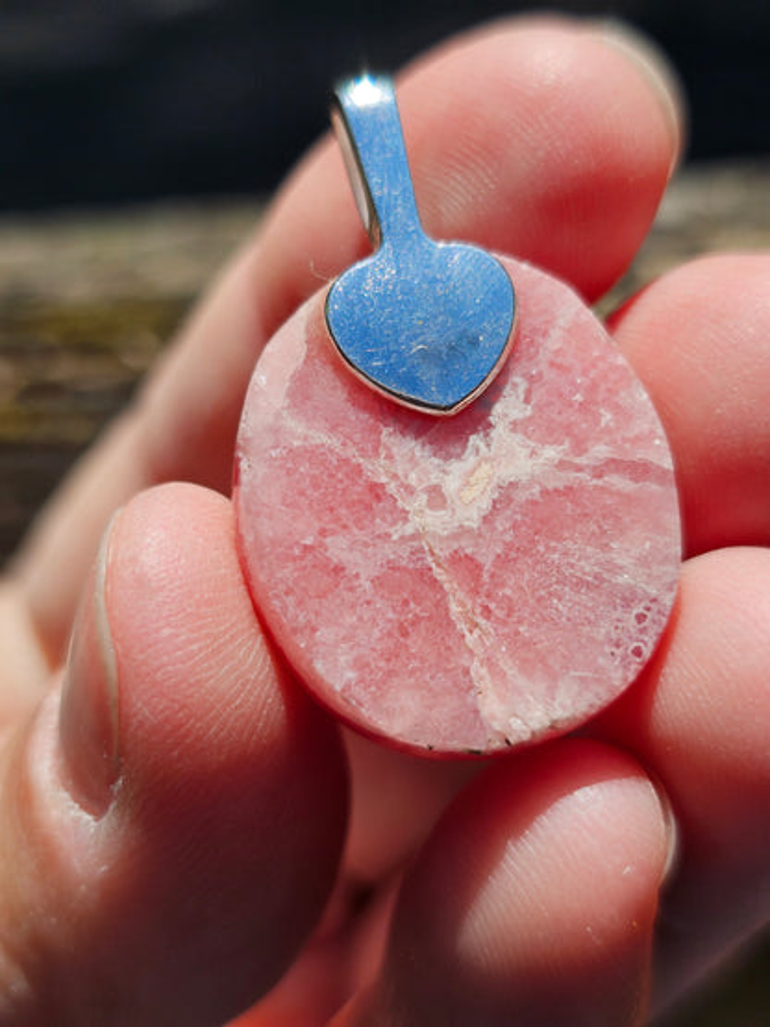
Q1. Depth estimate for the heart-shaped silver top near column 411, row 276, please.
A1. 10.7 cm

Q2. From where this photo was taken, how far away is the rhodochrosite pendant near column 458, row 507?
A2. 10.3 cm

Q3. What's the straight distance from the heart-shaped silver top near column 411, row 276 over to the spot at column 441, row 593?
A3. 2.2 cm

